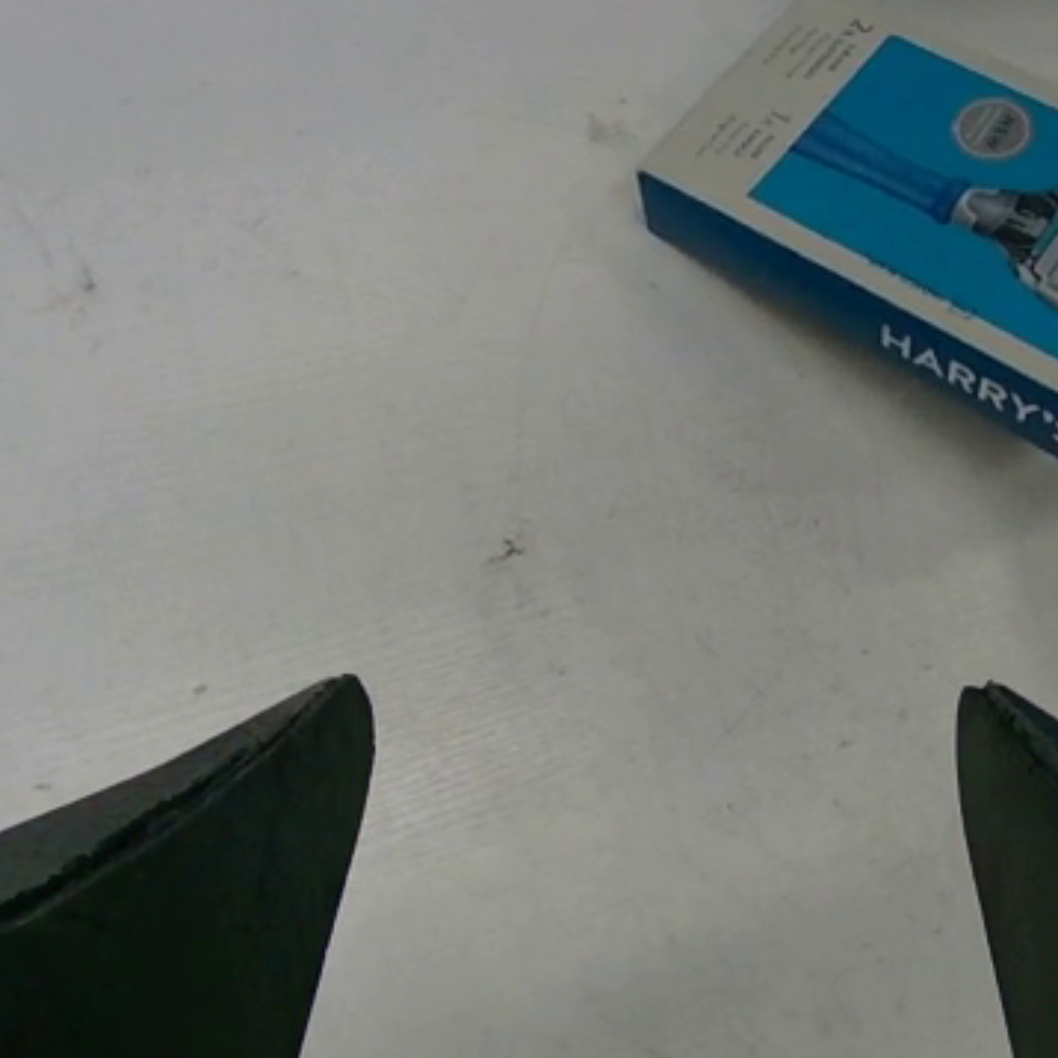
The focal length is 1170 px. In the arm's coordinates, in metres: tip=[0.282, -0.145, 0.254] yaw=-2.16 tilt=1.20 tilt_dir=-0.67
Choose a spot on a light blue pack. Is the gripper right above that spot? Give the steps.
Light blue pack: pixel (1003, 231)
Spot straight below the gripper: (544, 841)
Error right in the image ≈ 0.135 m
Error up in the image ≈ 0.197 m
Image right, in the arm's axes = (cos(yaw), sin(yaw)) = (cos(-2.16), sin(-2.16)) = (-0.556, -0.831)
Image up, in the arm's axes = (-sin(yaw), cos(yaw)) = (0.831, -0.556)
Move = error right · image right + error up · image up = 0.135 · (-0.556, -0.831) + 0.197 · (0.831, -0.556) = (0.089, -0.222) m
New position = tip + move = (0.282, -0.145) + (0.089, -0.222) = (0.371, -0.367) m
Distance to move = √(0.089² + (-0.222)²) = 0.239 m
Lined up (within 0.02 m)? 0.239 ≥ 0.02, so no
